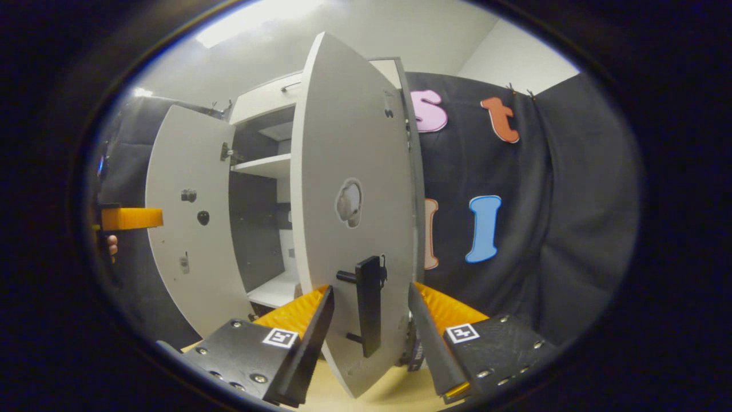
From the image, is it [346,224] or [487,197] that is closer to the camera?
[346,224]

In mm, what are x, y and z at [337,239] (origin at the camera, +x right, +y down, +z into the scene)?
(-25, 29, 153)

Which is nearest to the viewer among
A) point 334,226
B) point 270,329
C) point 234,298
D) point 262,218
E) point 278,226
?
point 270,329

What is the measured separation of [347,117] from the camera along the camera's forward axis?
168mm

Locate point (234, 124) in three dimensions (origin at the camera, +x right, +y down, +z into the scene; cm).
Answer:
(-40.3, -29.5, 39.2)

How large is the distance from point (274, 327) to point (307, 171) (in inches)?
4.73

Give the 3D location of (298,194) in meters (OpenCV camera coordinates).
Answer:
(-0.048, -0.012, 0.123)

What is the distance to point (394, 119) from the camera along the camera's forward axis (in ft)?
0.914

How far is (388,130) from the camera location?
25.3 centimetres

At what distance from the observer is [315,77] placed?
12.7 centimetres

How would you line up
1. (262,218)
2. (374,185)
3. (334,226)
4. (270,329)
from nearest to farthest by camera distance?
1. (270,329)
2. (334,226)
3. (374,185)
4. (262,218)

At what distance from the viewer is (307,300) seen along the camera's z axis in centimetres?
11.2

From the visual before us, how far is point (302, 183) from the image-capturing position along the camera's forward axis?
0.124 meters

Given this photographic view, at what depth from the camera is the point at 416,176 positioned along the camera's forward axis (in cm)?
31.9

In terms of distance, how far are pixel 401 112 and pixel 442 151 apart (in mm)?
362

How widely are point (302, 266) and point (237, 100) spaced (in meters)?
0.665

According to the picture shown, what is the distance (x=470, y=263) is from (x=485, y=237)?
13.0cm

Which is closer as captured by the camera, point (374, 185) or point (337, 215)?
point (337, 215)

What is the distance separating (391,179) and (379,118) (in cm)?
10.2

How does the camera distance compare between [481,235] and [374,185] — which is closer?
[374,185]

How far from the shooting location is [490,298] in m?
0.622

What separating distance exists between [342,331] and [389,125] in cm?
31.5

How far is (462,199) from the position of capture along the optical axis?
1.990 feet
